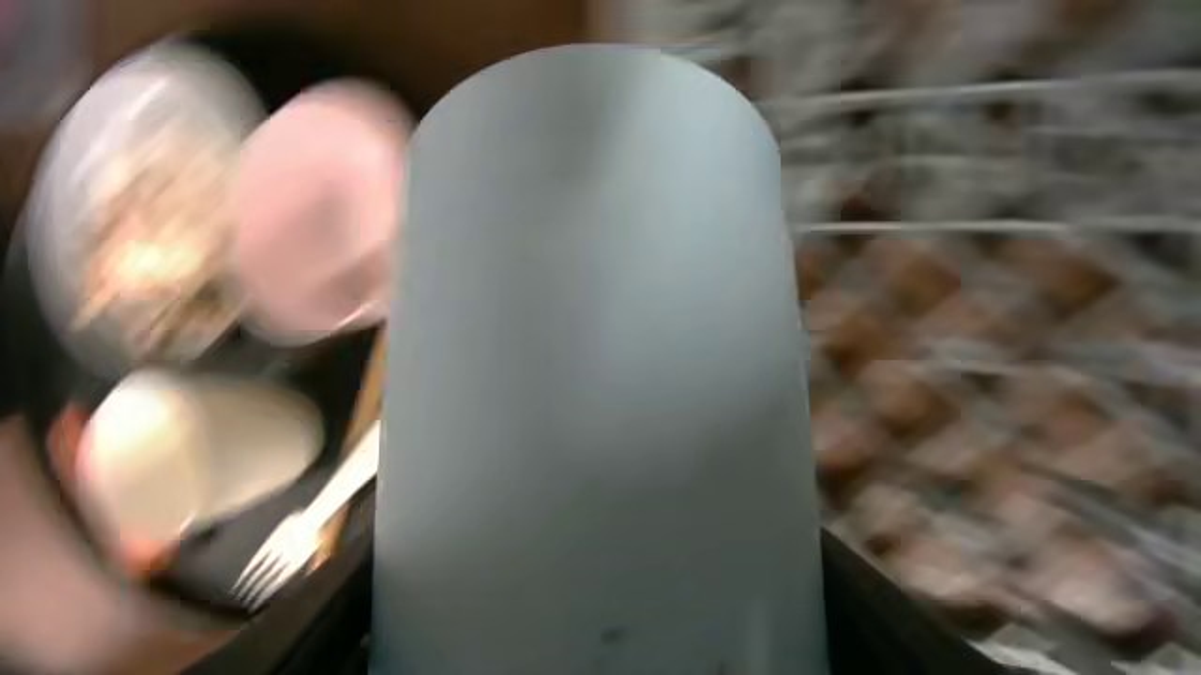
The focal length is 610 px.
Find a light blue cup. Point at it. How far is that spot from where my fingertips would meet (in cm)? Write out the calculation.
Where the fingertips would meet: at (593, 559), depth ≈ 9.5 cm
Light blue cup: at (592, 338), depth ≈ 7.3 cm
Forward = object depth − fingertip depth = 7.3 − 9.5 = -2.2 cm
Right of the fingertips ≈ 0.0 cm
Down from the fingertips ≈ -3.5 cm
Total distance = √(forward² + right² + down²) = √((-2.2)² + 0.0² + (-3.5)²) = 4.1 cm
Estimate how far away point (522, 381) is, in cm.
7.3
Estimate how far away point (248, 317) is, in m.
0.372
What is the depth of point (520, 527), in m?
0.068
